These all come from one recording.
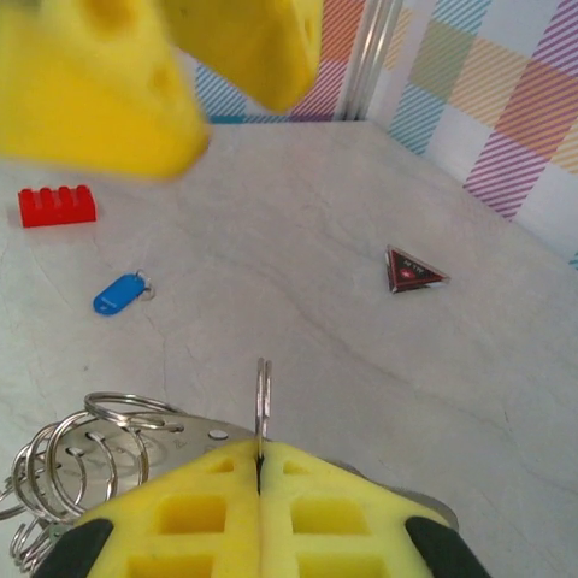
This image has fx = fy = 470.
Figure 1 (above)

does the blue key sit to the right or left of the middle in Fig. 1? Left.
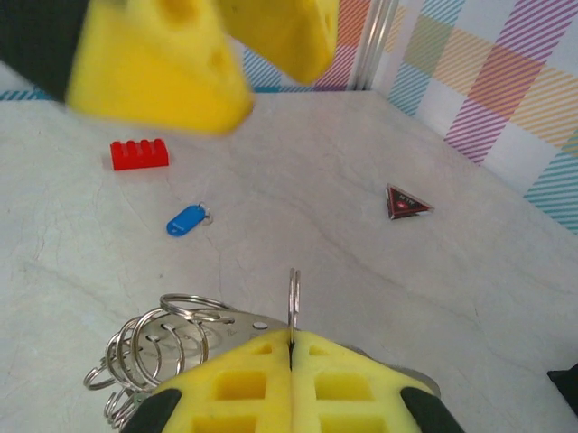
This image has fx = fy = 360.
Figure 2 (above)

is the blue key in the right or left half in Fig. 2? Left.
